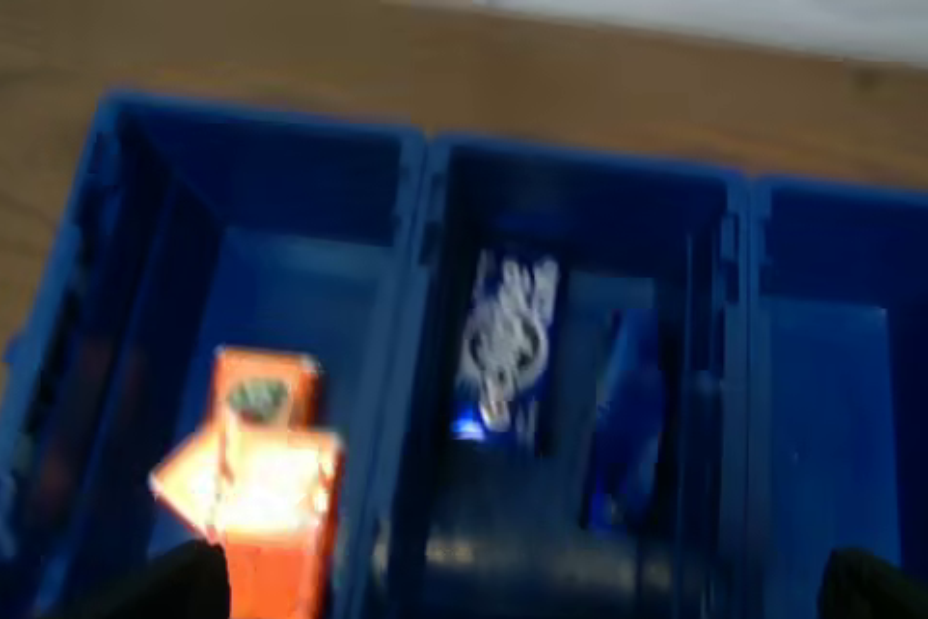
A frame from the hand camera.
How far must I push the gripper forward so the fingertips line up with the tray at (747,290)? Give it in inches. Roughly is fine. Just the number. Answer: 4
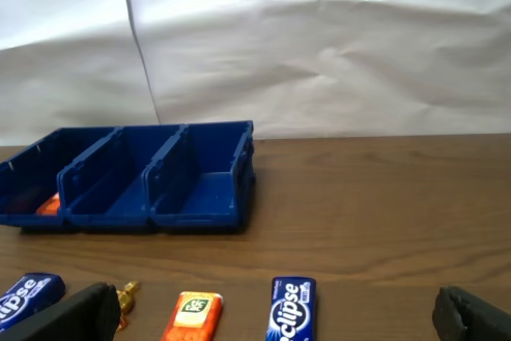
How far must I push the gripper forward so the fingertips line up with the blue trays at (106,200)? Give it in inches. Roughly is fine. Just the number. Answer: 12
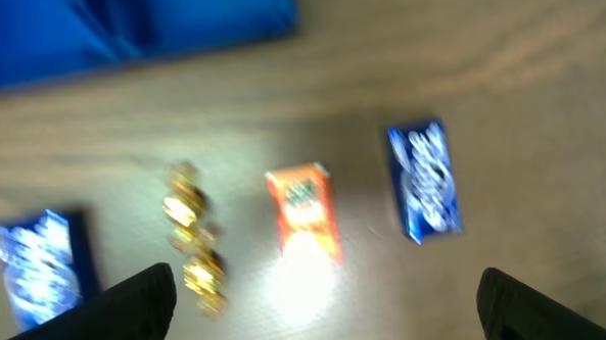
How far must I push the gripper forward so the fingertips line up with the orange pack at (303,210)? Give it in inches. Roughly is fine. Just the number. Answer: 4
